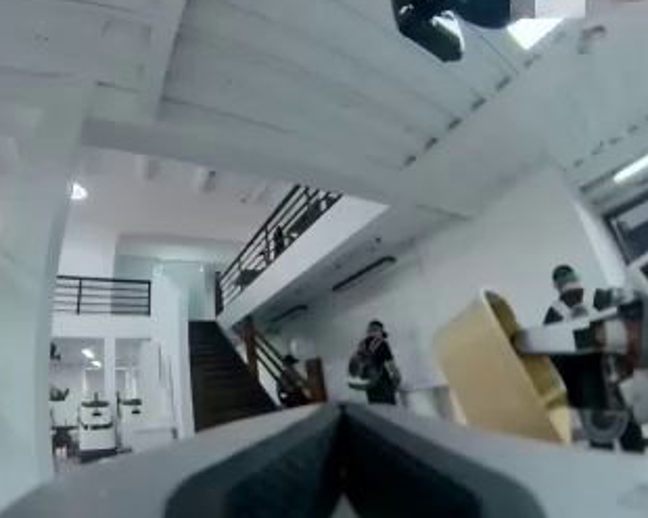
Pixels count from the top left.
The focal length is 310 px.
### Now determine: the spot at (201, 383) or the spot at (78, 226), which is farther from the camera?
The spot at (78, 226) is further away.

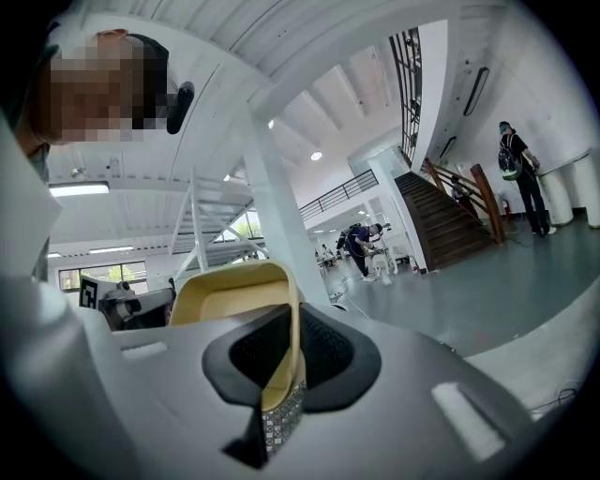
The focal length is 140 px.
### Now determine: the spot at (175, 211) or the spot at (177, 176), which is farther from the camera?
The spot at (175, 211) is further away.

